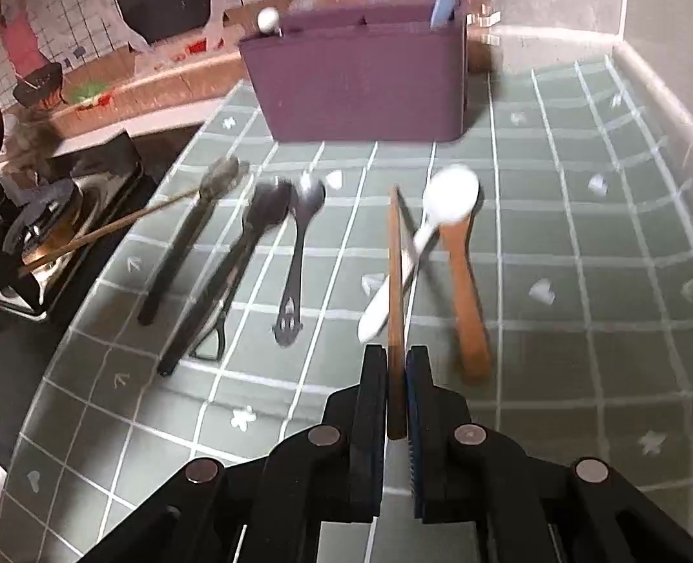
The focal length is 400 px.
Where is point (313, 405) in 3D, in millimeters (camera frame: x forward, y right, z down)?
(192, -17, 62)

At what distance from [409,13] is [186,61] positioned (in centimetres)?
33.0

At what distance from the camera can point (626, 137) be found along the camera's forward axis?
245mm

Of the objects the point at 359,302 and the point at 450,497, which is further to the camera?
the point at 359,302

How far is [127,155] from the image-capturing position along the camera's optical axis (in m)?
0.366

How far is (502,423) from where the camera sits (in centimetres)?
16.3

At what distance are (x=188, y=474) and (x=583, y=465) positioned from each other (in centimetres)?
7.8

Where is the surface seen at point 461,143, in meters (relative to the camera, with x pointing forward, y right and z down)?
(0.302, 0.093, -0.114)

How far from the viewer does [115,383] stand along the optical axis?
0.224 meters

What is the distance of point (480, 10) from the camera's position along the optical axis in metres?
0.324

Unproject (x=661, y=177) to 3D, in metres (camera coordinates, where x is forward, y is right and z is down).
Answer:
(0.210, 0.222, -0.072)

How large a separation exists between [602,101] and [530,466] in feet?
1.145

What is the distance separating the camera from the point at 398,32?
0.236 metres

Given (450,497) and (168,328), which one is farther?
(168,328)

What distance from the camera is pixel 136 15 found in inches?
15.73

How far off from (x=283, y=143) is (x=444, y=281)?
221 mm

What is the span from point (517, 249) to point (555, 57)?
0.873ft

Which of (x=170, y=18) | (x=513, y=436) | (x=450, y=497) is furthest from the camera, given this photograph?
(x=170, y=18)

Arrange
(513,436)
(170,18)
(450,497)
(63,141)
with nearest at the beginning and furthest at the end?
1. (450,497)
2. (513,436)
3. (170,18)
4. (63,141)

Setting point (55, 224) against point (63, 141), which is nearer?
point (55, 224)

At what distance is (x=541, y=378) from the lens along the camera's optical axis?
0.172 meters

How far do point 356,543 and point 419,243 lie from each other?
0.562 feet

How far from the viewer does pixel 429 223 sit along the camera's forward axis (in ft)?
0.797
